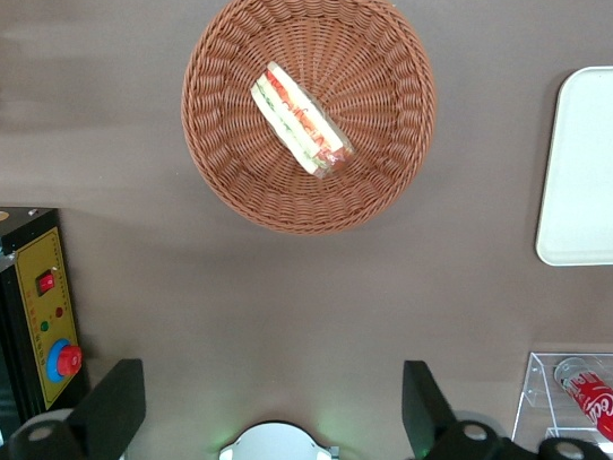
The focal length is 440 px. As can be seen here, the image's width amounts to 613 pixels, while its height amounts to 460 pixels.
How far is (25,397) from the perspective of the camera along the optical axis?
552mm

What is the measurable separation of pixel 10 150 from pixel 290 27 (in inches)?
15.82

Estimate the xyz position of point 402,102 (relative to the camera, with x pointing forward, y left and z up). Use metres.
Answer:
(0.530, -0.116, 0.155)

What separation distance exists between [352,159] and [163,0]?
0.968 ft

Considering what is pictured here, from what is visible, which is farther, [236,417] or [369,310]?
[236,417]

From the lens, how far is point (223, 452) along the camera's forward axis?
2.404 ft

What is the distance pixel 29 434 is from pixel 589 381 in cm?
71.3

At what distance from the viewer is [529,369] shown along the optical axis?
2.222 ft

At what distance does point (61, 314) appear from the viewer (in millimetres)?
619

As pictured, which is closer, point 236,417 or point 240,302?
point 240,302

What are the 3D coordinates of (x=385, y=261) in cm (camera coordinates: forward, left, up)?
(62.5, -11.2, -4.5)

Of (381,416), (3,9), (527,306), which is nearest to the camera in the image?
(3,9)

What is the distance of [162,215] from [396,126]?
0.336m

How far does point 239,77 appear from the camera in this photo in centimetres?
53.2

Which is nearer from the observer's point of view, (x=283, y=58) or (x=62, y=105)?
(x=283, y=58)

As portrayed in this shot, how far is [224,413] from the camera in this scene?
724mm

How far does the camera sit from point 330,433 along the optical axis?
2.410ft

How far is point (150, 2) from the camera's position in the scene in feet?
1.690

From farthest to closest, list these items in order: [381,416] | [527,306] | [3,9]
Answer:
[381,416]
[527,306]
[3,9]

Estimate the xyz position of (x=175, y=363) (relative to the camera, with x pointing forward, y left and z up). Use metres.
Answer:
(0.692, 0.206, -0.210)

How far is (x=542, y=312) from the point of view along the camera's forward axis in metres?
0.650

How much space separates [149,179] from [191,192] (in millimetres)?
58

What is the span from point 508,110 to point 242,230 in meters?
0.382
